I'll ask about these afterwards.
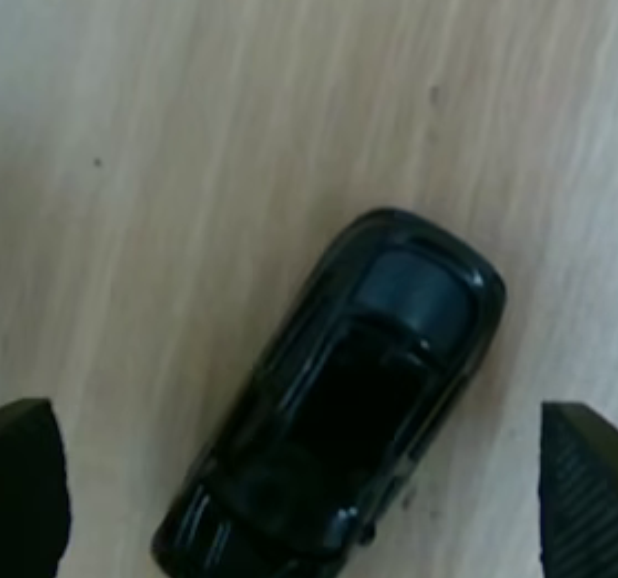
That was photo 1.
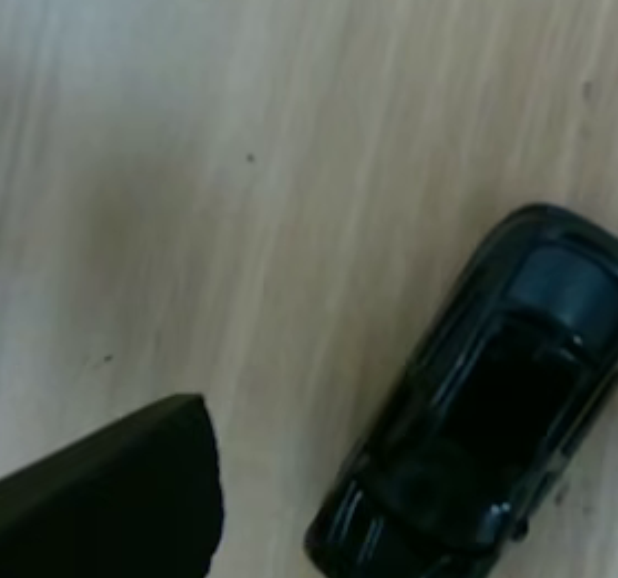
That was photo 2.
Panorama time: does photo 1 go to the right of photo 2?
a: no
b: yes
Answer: b
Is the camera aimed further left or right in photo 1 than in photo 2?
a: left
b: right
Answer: b
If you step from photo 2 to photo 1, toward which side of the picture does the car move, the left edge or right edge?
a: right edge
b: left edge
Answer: b
